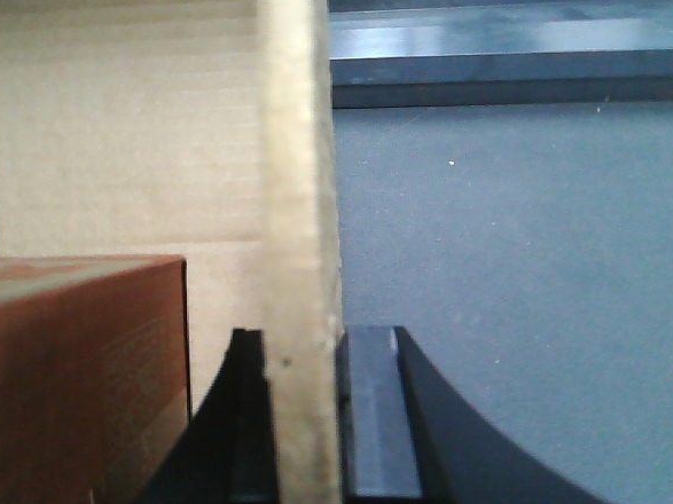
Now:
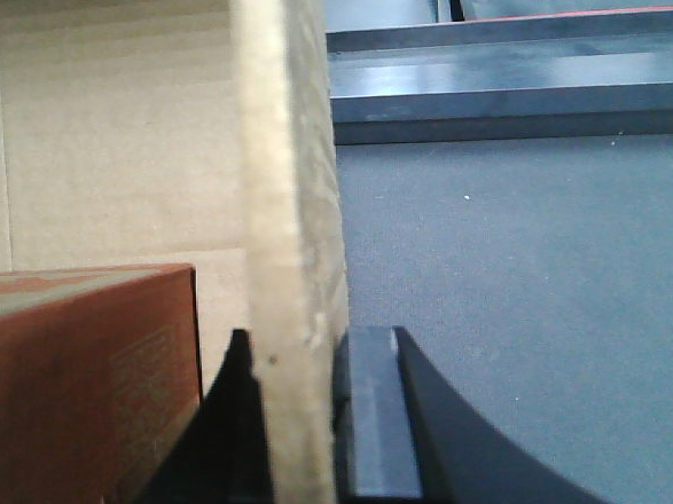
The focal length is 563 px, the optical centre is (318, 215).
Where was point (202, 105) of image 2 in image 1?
[198, 92]
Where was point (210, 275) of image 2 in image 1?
[200, 268]
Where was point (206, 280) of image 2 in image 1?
[197, 272]
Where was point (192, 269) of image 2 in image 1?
[183, 261]
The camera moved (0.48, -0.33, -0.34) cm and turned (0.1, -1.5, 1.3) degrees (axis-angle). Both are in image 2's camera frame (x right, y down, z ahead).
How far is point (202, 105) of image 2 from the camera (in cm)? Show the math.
Same point in image 1: (198, 92)
Lens distortion: small
Corrected for the turn = (198, 92) rotated by (-0.1, 1.5, -1.3) degrees = (211, 96)
Parallax in x = 211 - 202 = 9 px, too small to triangulate
Depth by eye ≈ 26.4 cm
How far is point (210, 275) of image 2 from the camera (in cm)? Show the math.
Same point in image 1: (200, 268)
Lens distortion: small
Corrected for the turn = (200, 268) rotated by (-0.1, 1.5, -1.3) degrees = (217, 271)
Parallax in x = 217 - 210 = 7 px, too small to triangulate
Depth by eye ≈ 26.1 cm
